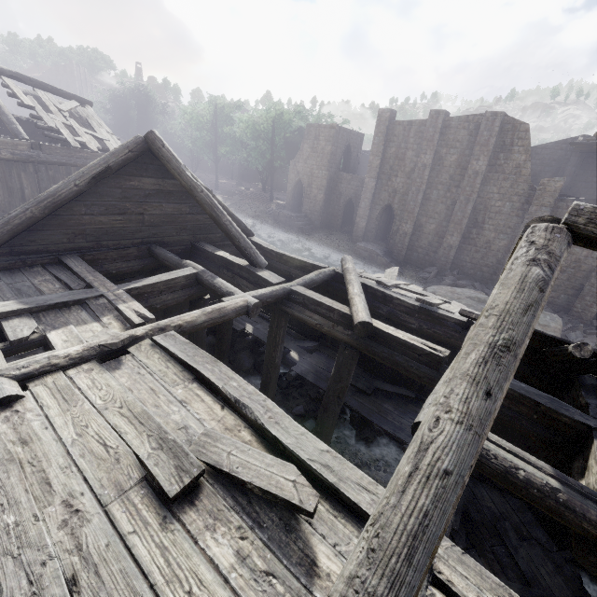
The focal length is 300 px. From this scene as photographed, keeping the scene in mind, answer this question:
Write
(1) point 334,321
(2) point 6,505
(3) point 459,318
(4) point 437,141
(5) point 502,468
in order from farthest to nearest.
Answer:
(4) point 437,141
(3) point 459,318
(1) point 334,321
(5) point 502,468
(2) point 6,505

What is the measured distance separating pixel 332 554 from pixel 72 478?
2638mm

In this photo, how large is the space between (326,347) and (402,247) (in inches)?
827

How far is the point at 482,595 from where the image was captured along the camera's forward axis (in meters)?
2.58

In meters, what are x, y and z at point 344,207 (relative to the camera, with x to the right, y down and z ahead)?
(5.29, -10.42, 34.19)

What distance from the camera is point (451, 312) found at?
8523 millimetres

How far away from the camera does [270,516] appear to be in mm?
2965

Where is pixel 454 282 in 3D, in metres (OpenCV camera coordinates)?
(13.00, -1.36, 24.83)

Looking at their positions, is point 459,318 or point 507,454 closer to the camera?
point 507,454

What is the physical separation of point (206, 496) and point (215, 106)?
1838 inches

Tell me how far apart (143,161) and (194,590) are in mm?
9323

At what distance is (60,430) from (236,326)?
829cm

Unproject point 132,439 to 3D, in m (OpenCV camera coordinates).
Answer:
(-1.87, 1.60, 3.38)

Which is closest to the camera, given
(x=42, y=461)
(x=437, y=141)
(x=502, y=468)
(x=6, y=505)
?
(x=6, y=505)

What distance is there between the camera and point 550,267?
120 inches

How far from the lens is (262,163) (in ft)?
132

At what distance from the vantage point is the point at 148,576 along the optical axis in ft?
7.89

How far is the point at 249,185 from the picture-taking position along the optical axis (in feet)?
181

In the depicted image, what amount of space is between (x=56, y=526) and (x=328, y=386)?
21.3ft

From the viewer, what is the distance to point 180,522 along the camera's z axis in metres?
2.79

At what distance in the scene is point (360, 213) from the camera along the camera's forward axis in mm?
31406

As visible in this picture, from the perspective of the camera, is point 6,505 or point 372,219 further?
point 372,219

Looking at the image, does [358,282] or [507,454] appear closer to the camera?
[507,454]
